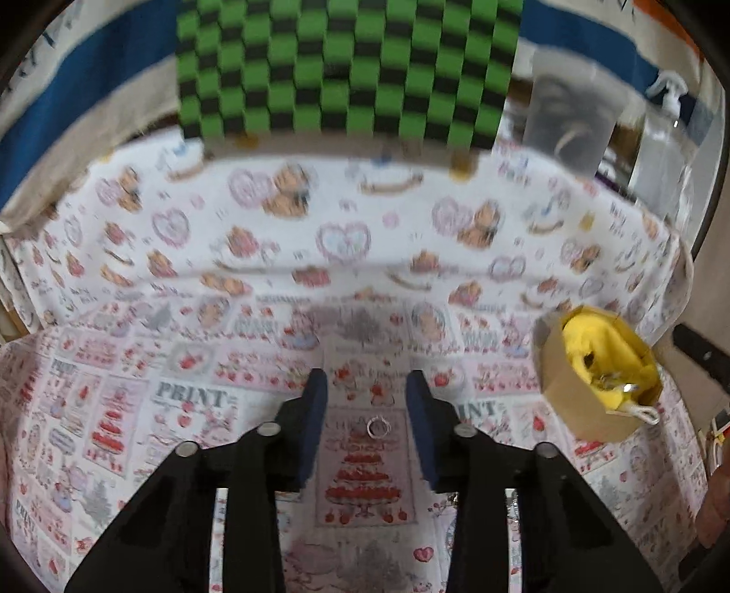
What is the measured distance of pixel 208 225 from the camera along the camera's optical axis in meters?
0.17

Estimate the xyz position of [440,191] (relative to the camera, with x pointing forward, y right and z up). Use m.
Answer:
(0.164, 0.049, 0.072)

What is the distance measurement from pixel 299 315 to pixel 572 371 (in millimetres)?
206

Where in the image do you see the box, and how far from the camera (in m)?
(580, 402), 0.145 m

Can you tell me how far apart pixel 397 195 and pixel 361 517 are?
18.9cm

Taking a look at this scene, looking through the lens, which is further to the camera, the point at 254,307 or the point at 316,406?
the point at 254,307

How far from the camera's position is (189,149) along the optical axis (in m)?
0.13

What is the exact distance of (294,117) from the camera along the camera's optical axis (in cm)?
11.4

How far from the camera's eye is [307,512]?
0.374 feet

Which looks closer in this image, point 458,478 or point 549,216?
point 458,478

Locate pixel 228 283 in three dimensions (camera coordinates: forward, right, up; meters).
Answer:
(0.217, -0.114, 0.017)

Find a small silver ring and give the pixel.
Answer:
(378, 428)

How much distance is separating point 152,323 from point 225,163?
0.15m

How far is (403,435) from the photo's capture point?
0.503 ft

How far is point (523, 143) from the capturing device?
19.4 centimetres

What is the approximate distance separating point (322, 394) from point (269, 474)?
4.4cm

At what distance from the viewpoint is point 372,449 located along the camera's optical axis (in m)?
0.14

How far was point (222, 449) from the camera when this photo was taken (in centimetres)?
7.1

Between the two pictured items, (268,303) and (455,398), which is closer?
(455,398)
